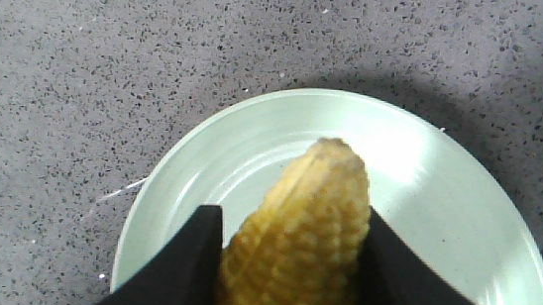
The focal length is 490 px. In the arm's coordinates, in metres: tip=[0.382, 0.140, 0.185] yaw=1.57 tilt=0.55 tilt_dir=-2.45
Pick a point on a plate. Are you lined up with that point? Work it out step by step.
Plate: pixel (433, 193)
Where the gripper would land: (287, 240)
Error right in the image ≈ 0.028 m
Error up in the image ≈ 0.004 m
Image right, in the arm's axes = (cos(yaw), sin(yaw)) = (cos(1.57), sin(1.57)) = (0.001, 1.000)
Image up, in the arm's axes = (-sin(yaw), cos(yaw)) = (-1.000, 0.001)
Move = error right × image right + error up × image up = 0.028 × (0.001, 1.000) + 0.004 × (-1.000, 0.001) = (-0.004, 0.028) m
New position = tip + move = (0.382, 0.140) + (-0.004, 0.028) = (0.378, 0.168) m
Distance to move = √((-0.004)² + 0.028²) = 0.028 m
Lined up (within 0.02 m)? 0.028 ≥ 0.02, so no
